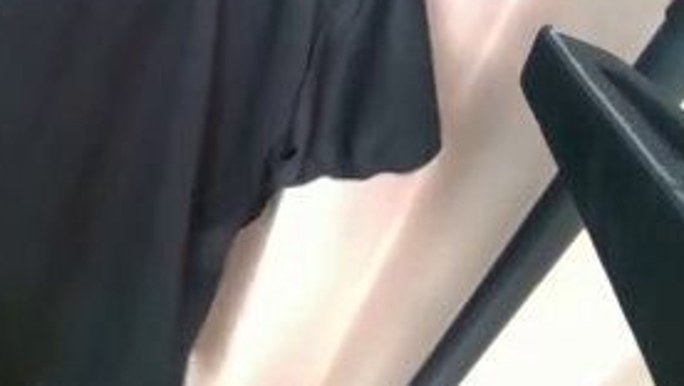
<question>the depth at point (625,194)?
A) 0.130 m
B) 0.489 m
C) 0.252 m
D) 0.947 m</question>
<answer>A</answer>
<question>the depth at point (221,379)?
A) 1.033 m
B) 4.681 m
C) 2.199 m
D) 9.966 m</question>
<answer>A</answer>
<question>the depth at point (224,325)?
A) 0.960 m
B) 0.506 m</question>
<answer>A</answer>
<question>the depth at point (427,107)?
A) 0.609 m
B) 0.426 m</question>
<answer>A</answer>
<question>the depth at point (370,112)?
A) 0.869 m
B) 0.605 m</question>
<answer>B</answer>
